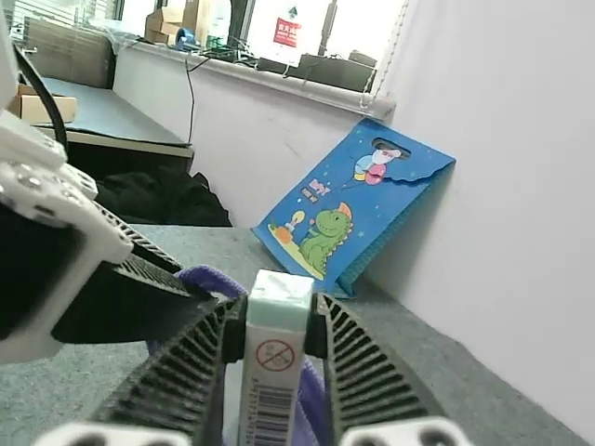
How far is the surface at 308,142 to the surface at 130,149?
around 617mm

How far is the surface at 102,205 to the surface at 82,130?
around 323mm

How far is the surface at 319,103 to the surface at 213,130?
around 443mm

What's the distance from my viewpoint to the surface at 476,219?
around 528mm

